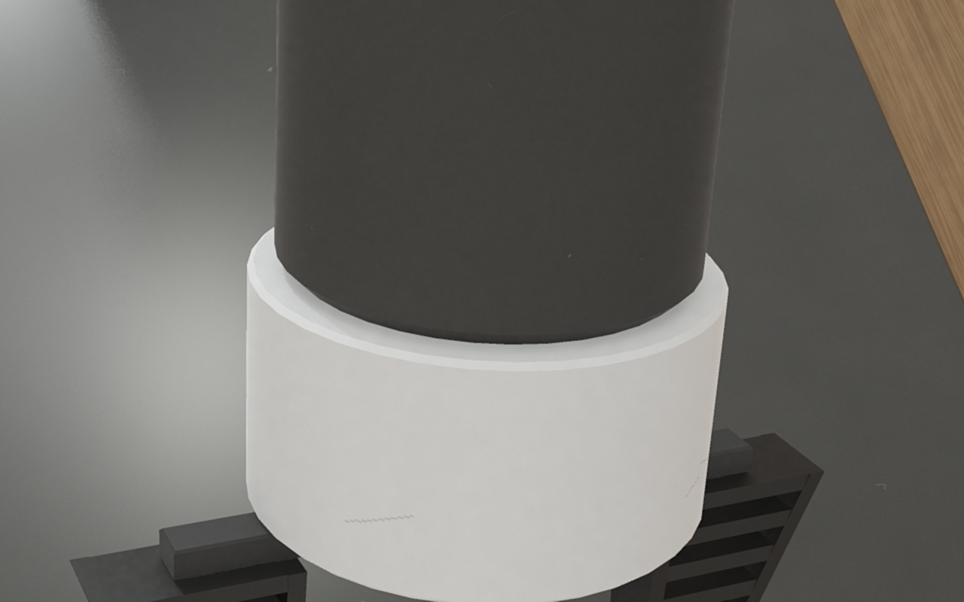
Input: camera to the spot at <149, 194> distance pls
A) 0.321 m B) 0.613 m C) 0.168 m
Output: B
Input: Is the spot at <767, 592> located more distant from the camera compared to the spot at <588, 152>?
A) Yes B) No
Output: A
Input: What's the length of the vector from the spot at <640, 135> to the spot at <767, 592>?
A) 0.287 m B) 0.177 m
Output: A
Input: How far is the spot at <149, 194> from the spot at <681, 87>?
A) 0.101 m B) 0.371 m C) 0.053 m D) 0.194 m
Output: B
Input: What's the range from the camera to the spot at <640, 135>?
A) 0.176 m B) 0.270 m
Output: B
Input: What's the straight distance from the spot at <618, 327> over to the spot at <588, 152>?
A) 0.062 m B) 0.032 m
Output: B
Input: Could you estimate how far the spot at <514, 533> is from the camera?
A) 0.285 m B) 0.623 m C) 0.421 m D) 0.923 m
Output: A
